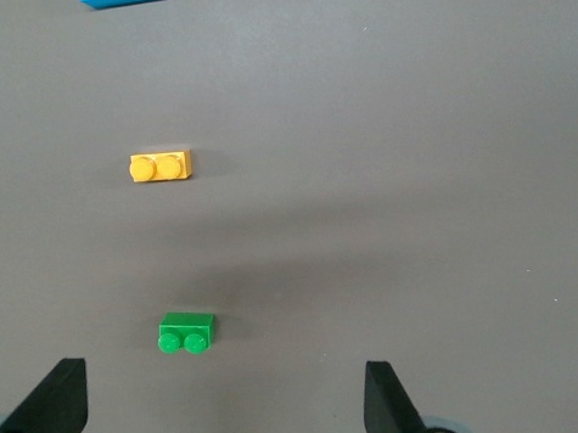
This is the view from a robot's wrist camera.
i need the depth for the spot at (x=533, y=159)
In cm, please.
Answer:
Estimated at 58.3 cm.
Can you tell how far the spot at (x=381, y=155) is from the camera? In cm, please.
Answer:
Close to 57.4 cm.
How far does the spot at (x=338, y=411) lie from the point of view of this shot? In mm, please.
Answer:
Somewhere near 653 mm.
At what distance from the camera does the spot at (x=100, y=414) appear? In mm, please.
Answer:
Depth: 642 mm.
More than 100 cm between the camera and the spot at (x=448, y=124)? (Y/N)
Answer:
N
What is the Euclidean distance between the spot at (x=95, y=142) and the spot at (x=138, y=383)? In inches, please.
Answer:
My estimate is 12.8 in.
